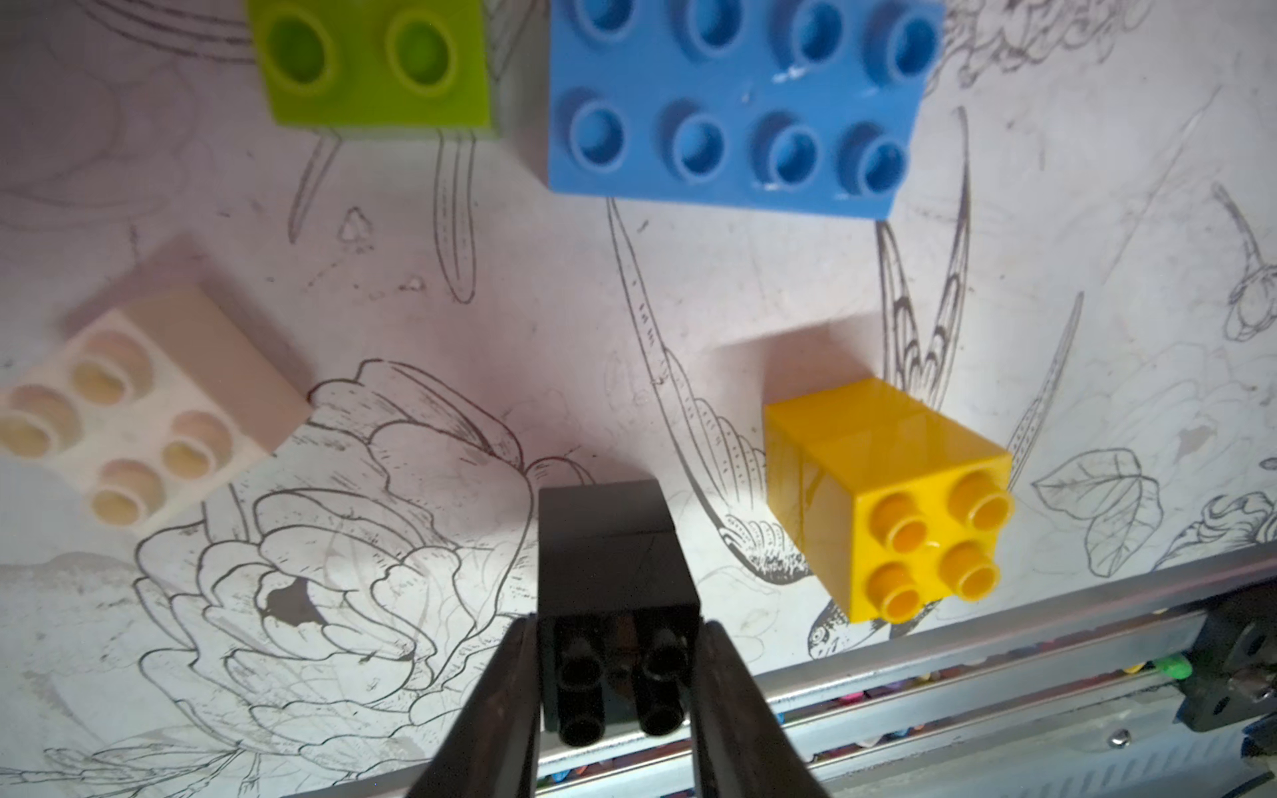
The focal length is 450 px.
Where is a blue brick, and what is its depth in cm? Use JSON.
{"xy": [747, 104], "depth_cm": 6.5}
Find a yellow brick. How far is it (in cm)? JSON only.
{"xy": [888, 500], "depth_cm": 8.2}
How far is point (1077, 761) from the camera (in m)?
0.190
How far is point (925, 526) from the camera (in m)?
0.082
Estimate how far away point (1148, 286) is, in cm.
11.0
